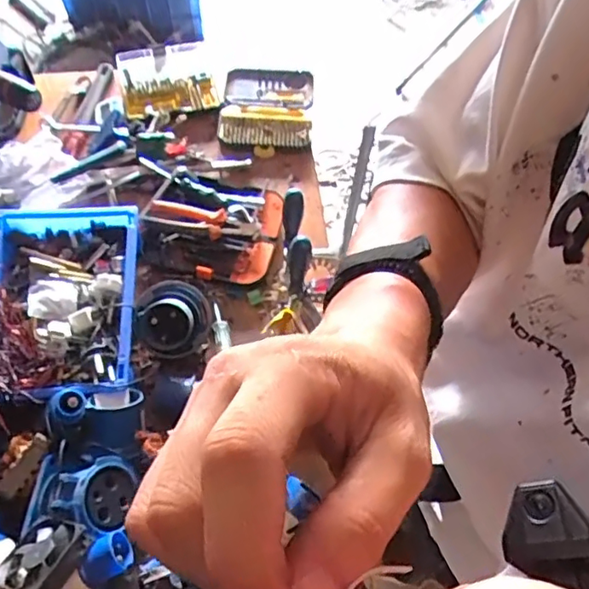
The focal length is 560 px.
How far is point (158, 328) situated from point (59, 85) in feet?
2.363

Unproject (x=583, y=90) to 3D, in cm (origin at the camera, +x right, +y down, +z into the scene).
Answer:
(15.3, -10.8, 29.8)

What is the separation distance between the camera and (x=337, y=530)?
14.6 centimetres

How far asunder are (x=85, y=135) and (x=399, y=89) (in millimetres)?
1758

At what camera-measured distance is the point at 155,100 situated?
1199 millimetres

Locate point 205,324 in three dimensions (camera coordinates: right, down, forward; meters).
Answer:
(-0.137, 0.046, 0.863)

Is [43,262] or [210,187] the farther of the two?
[210,187]

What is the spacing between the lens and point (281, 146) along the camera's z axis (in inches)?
45.94

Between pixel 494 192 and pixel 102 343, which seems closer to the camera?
pixel 494 192

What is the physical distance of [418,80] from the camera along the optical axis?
8.069 feet

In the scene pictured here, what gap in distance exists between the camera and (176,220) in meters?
0.964

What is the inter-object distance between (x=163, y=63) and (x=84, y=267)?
0.656 metres

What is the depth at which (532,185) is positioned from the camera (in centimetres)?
35.3

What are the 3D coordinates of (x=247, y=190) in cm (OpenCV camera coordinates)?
(-8.6, -19.1, 102.8)

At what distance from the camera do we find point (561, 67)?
0.296m

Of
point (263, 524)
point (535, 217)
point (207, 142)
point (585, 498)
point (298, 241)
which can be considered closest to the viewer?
point (263, 524)

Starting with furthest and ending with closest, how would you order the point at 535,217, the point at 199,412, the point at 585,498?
the point at 535,217 → the point at 585,498 → the point at 199,412

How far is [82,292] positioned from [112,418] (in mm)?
215

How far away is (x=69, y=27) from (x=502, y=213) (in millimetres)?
2725

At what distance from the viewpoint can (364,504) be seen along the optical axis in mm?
152

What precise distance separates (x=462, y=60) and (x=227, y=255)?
0.644m

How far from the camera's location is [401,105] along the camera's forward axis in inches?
97.29

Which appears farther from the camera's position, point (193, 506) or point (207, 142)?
point (207, 142)
